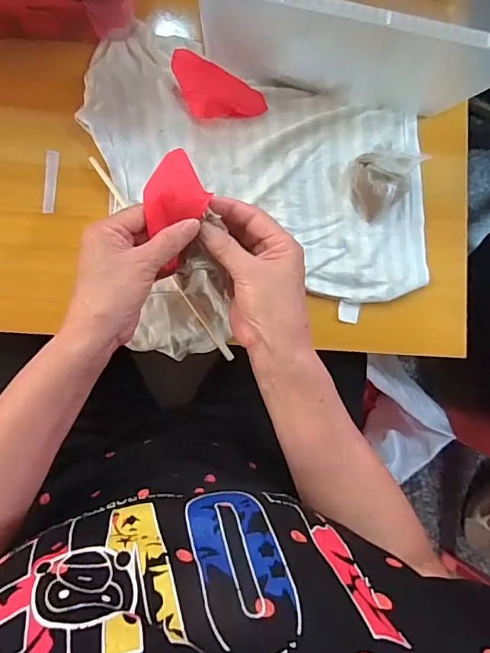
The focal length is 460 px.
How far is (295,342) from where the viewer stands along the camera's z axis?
0.344 metres

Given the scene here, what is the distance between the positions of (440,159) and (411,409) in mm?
433

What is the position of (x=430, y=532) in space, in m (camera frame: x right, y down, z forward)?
(0.381, 0.422, 1.008)

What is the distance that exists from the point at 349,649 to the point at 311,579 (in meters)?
0.037

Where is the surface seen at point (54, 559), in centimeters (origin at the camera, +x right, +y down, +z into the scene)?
(-10.1, 12.2, 24.3)

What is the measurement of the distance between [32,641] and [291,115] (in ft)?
1.473

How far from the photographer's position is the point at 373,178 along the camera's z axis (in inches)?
17.56

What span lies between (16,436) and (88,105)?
0.983 feet

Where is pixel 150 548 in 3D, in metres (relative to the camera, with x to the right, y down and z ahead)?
(-0.053, 0.121, 0.257)

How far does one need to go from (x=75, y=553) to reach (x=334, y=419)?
20.3 cm

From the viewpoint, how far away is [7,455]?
305mm

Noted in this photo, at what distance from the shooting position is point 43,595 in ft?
0.726

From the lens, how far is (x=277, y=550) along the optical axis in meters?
0.262

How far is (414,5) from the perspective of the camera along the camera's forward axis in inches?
19.31

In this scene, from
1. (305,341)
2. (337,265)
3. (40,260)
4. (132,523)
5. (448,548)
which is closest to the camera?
(132,523)

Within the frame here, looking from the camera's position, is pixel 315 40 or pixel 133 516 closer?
pixel 133 516

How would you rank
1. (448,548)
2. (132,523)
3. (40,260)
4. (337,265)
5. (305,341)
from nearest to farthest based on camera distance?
(132,523) → (305,341) → (40,260) → (337,265) → (448,548)

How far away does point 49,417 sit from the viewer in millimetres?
318

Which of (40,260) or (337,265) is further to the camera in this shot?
(337,265)

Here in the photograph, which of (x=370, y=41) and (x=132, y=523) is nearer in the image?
(x=132, y=523)

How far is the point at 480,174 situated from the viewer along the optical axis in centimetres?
106.2

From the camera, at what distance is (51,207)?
1.359 feet

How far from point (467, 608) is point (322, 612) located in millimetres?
82
